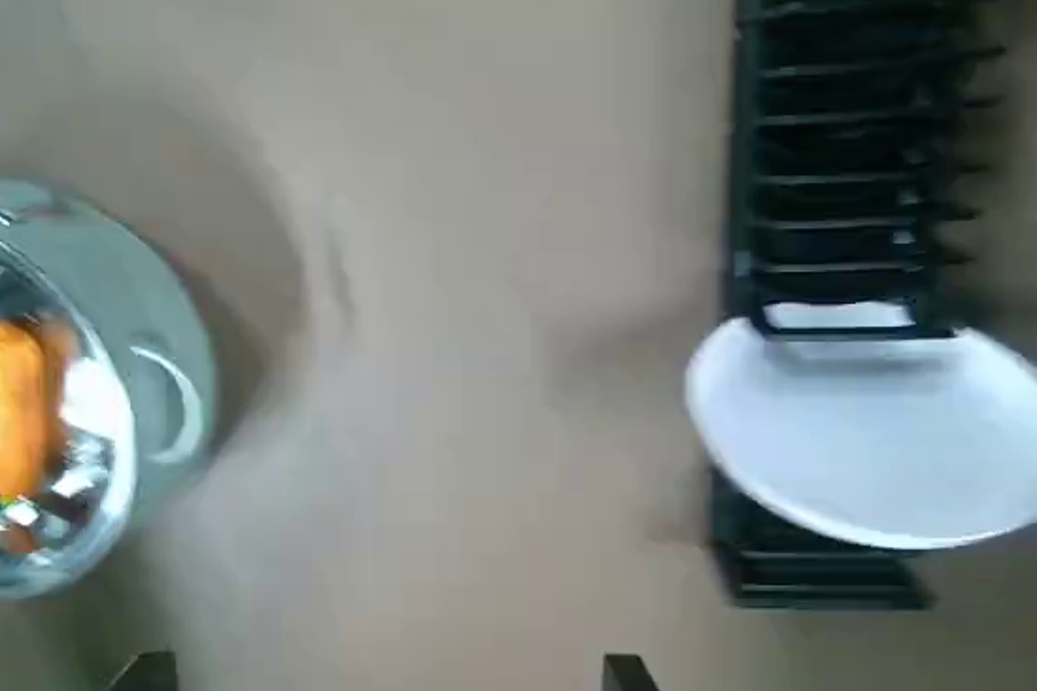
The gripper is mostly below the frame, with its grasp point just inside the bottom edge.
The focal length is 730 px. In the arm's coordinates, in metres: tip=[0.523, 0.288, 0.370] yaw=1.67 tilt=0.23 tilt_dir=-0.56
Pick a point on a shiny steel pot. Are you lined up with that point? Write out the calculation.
Shiny steel pot: at (31, 246)
Where the gripper would land: (500, 328)
Gap right in the picture ≈ -0.259 m
Gap up in the picture ≈ 0.065 m
Picture right, in the arm's axes = (cos(yaw), sin(yaw)) = (cos(1.67), sin(1.67)) = (-0.099, 0.995)
Picture up, in the arm's axes = (-sin(yaw), cos(yaw)) = (-0.995, -0.099)
Move = gap right · picture right + gap up · picture up = -0.259 · (-0.099, 0.995) + 0.065 · (-0.995, -0.099) = (-0.039, -0.264) m
Target = tip + move = (0.523, 0.288) + (-0.039, -0.264) = (0.484, 0.024) m
Distance to move = √((-0.039)² + (-0.264)²) = 0.267 m
Lined up (within 0.02 m)? 0.267 ≥ 0.02, so no
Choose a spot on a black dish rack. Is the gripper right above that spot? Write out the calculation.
Black dish rack: at (862, 48)
Where the gripper would land: (500, 328)
Gap right in the picture ≈ 0.198 m
Gap up in the picture ≈ 0.167 m
Picture right, in the arm's axes = (cos(yaw), sin(yaw)) = (cos(1.67), sin(1.67)) = (-0.099, 0.995)
Picture up, in the arm's axes = (-sin(yaw), cos(yaw)) = (-0.995, -0.099)
Move = gap right · picture right + gap up · picture up = 0.198 · (-0.099, 0.995) + 0.167 · (-0.995, -0.099) = (-0.186, 0.180) m
Target = tip + move = (0.523, 0.288) + (-0.186, 0.180) = (0.337, 0.468) m
Distance to move = √((-0.186)² + 0.180²) = 0.259 m
Lined up (within 0.02 m)? 0.259 ≥ 0.02, so no
